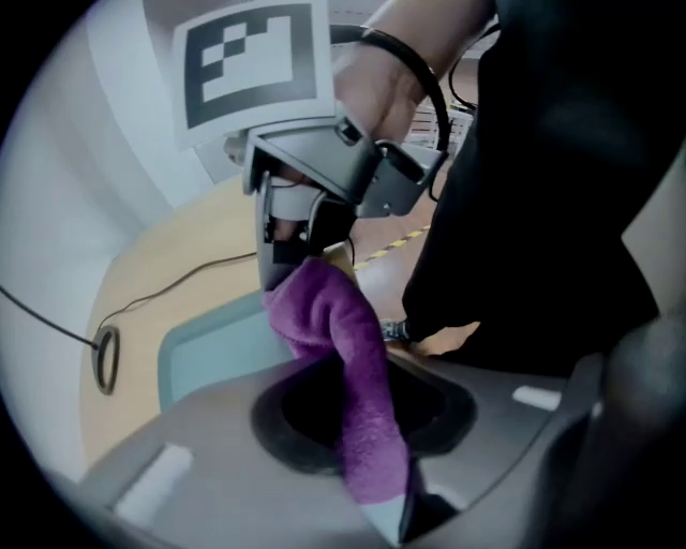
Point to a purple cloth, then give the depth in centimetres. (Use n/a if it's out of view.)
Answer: 343,355, 9.3cm
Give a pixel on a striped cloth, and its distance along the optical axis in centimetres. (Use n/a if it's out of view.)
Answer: n/a
